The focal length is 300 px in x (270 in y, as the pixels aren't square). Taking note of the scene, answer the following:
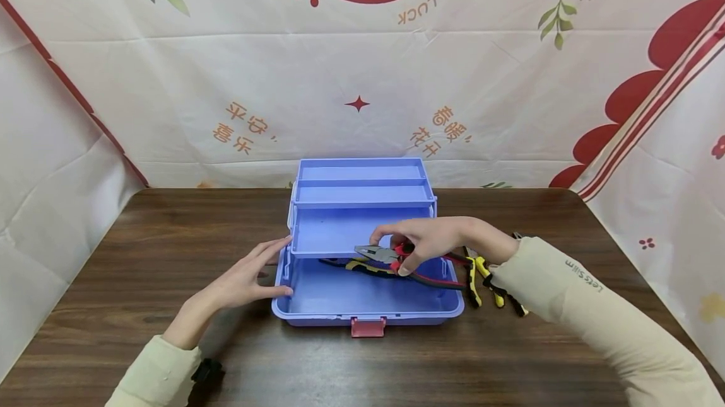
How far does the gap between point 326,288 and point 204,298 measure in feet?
0.67

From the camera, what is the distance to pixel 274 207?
661mm

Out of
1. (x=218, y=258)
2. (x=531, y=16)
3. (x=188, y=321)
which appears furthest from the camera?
(x=218, y=258)

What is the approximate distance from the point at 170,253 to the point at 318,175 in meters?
0.33

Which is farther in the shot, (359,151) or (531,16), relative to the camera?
(359,151)

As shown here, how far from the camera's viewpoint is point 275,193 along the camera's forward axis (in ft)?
2.27

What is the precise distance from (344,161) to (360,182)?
64mm

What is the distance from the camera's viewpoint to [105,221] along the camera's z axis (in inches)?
22.93

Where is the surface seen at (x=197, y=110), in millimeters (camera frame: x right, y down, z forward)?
(-289, -182, 507)

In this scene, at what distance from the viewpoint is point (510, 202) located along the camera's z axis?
0.73 metres

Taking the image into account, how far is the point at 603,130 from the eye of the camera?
60.3cm

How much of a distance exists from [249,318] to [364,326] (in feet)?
0.61

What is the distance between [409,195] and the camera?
0.53 m

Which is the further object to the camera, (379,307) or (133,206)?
(133,206)

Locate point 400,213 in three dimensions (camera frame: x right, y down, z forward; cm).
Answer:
(6.7, 2.1, 54.8)

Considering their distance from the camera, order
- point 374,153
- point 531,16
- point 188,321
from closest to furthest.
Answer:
1. point 188,321
2. point 531,16
3. point 374,153

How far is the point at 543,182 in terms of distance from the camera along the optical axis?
27.82 inches

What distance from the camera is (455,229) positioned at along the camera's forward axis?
348 mm

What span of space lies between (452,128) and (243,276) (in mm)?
471

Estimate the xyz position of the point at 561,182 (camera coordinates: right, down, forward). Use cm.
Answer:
(45.5, -5.3, 71.5)

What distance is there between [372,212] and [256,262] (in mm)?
217

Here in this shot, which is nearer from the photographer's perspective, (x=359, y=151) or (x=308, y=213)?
(x=308, y=213)

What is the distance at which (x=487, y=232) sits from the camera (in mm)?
336
